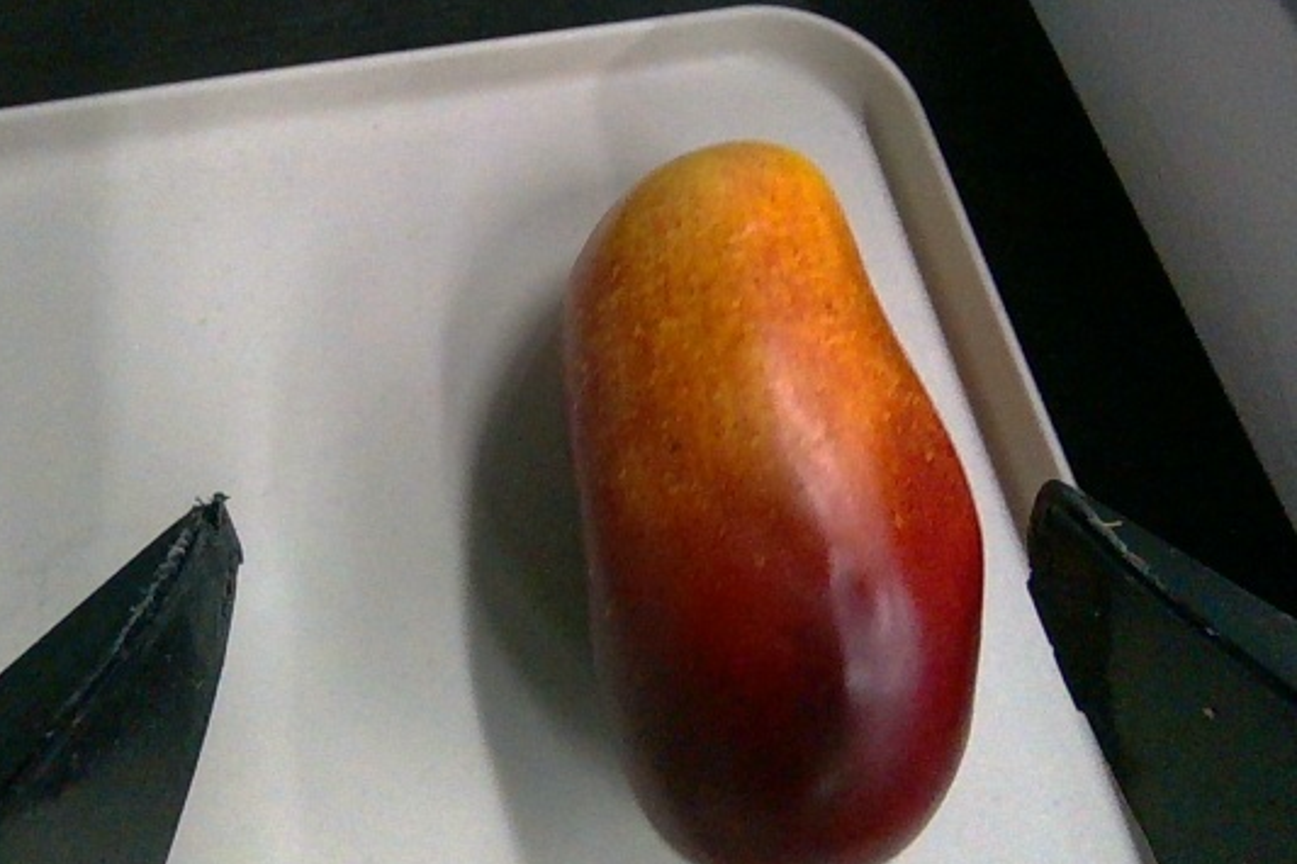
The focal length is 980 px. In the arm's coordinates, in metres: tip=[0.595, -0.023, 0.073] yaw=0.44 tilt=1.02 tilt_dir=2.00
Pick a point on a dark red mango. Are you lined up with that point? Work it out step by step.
Dark red mango: pixel (775, 514)
Spot straight below the gripper: (610, 598)
Offset right in the picture ≈ 0.022 m
Offset up in the picture ≈ 0.009 m
Picture right, in the arm's axes = (cos(yaw), sin(yaw)) = (cos(0.44), sin(0.44)) = (0.905, 0.426)
Picture up, in the arm's axes = (-sin(yaw), cos(yaw)) = (-0.426, 0.905)
Move = offset right × picture right + offset up × picture up = 0.022 × (0.905, 0.426) + 0.009 × (-0.426, 0.905) = (0.016, 0.018) m
Target = tip + move = (0.595, -0.023) + (0.016, 0.018) = (0.611, -0.005) m
Distance to move = √(0.016² + 0.018²) = 0.024 m
Lined up (within 0.02 m)? 0.024 ≥ 0.02, so no
